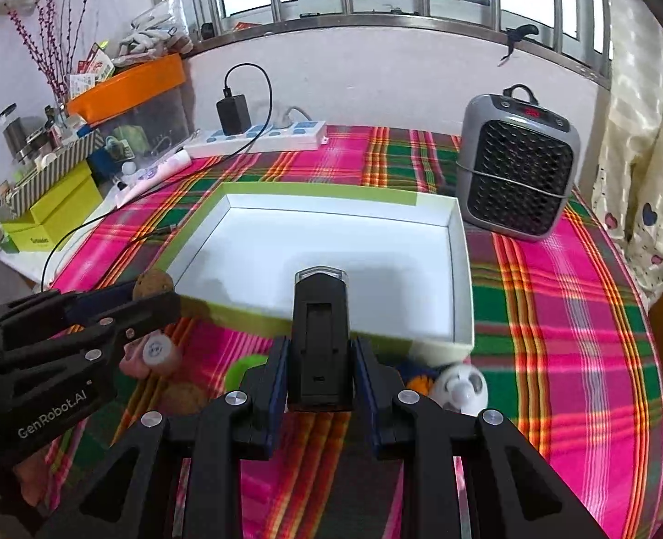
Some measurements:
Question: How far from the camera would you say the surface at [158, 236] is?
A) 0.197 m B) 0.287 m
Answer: B

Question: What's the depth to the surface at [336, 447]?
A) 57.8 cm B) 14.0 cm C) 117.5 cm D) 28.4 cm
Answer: B

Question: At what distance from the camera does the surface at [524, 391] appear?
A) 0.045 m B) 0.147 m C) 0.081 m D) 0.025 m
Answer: B

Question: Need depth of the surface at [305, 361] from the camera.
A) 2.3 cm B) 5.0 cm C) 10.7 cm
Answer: C

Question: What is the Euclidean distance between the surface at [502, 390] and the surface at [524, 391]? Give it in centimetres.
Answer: 1.9 cm

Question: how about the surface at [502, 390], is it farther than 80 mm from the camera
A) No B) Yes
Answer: B

